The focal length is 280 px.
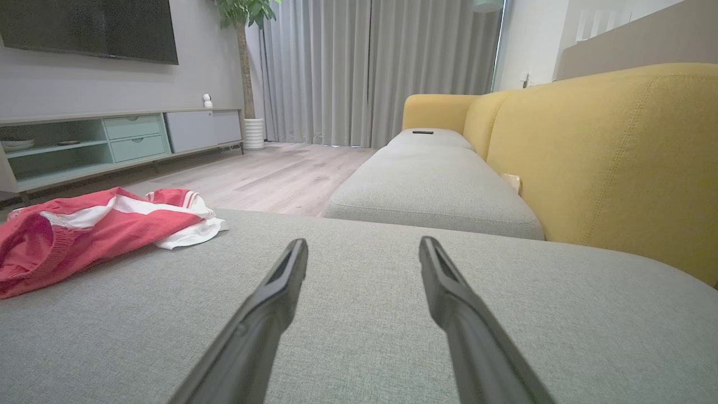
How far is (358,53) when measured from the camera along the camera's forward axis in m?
3.54

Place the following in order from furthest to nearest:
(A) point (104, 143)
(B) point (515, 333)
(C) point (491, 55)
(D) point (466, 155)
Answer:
(C) point (491, 55) → (A) point (104, 143) → (D) point (466, 155) → (B) point (515, 333)

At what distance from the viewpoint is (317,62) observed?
3701 mm

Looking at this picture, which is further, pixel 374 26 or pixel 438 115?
pixel 374 26

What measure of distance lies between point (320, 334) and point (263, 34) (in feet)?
15.01

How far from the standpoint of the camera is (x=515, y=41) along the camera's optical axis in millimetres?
2436

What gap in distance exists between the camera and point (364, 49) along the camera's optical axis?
350.4 cm

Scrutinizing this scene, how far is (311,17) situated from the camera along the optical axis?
350.8 cm

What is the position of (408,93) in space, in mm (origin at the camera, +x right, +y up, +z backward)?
(642, 1705, -3594)

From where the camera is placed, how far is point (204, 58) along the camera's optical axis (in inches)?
115.06

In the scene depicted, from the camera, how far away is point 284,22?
3.60 metres

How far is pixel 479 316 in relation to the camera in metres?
0.07

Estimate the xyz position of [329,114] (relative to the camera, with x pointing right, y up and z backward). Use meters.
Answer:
(-0.426, 1.570, -3.925)

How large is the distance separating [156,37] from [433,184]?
2850 mm

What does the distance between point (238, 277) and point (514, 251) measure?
391 mm

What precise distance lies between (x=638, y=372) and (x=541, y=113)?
0.85 metres

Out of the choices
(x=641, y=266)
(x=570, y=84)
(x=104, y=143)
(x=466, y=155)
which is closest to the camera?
(x=641, y=266)

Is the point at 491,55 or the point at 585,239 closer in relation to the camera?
the point at 585,239

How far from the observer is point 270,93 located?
4.02 metres

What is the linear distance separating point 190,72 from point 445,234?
3370mm

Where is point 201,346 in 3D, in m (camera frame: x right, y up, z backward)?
(-0.139, -0.108, -0.240)

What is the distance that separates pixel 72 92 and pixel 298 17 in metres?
2.76
